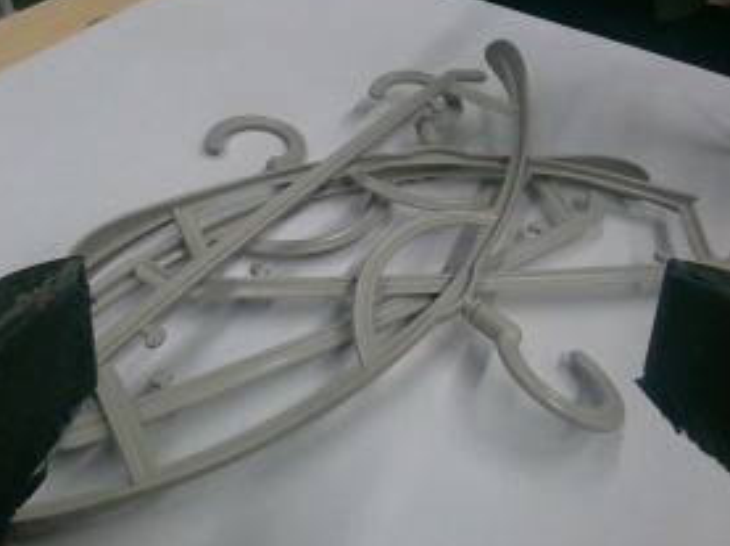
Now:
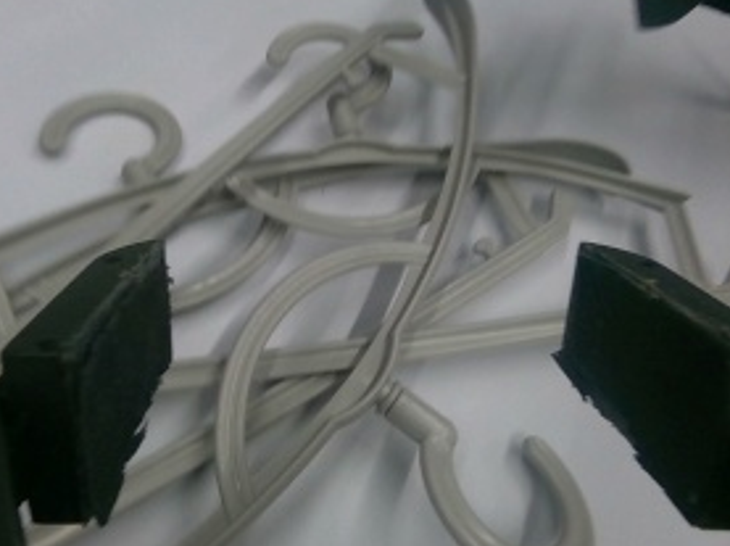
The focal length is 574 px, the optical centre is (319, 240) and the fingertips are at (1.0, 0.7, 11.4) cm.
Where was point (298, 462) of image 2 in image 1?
[409, 340]
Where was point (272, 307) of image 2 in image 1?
[388, 244]
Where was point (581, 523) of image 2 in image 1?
[614, 401]
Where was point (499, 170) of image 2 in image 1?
[546, 174]
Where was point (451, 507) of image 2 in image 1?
[523, 372]
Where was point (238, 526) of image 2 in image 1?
[370, 374]
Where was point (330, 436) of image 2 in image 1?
[431, 328]
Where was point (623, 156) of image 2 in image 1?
[644, 169]
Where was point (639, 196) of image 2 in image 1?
[657, 198]
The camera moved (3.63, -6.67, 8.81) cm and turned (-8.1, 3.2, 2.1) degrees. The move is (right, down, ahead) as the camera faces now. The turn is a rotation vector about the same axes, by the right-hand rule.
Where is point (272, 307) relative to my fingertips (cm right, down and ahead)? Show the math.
Same point in image 1: (388, 244)
Lens distortion: small
With the camera's turn undone = (388, 244) rotated by (8.1, -3.2, -2.1) degrees = (355, 161)
Parallax in y = 161 − 307 = -146 px
Pixels from centre = 161 − 240 = -79 px
Depth = (focal length × move down − pixels from centre × move ahead) / parallax = (574 × (-6.67) − (-79) × 8.81) / (-146) = (-3828.58 − (-695.99)) / (-146) = -3132.59 / (-146) = 21.5 cm
Right of the camera = (x − centre x) × depth / focal length = (272 − 319) × 21.5 / 574 = -1.8 cm
Down from the camera = (y − centre y) × depth / focal length = (307 − 240) × 21.5 / 574 = 2.5 cm
From the fingertips = (right, down, depth) − fingertips = (-1.8, 2.5, 21.5) − (1.0, 0.7, 11.4) = (-2.8, 1.8, 10.1) cm
Between the fingers? no
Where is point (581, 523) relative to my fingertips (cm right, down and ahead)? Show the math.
Same point in image 1: (614, 401)
Lens distortion: small
With the camera's turn undone = (614, 401) rotated by (8.1, -3.2, -2.1) degrees = (571, 304)
Parallax in y = 304 − 523 = -219 px
Pixels from centre = 304 − 240 = 64 px
Depth = (focal length × move down − pixels from centre × move ahead) / parallax = (574 × (-6.67) − 64 × 8.81) / (-219) = (-3828.58 − 563.84) / (-219) = -4392.42 / (-219) = 20.1 cm
Right of the camera ≈ 9.2 cm
Down from the camera ≈ 10.1 cm
From the fingertips = (right, down, depth) − fingertips = (9.2, 10.1, 20.1) − (1.0, 0.7, 11.4) = (8.2, 9.4, 8.7) cm
Between the fingers? no
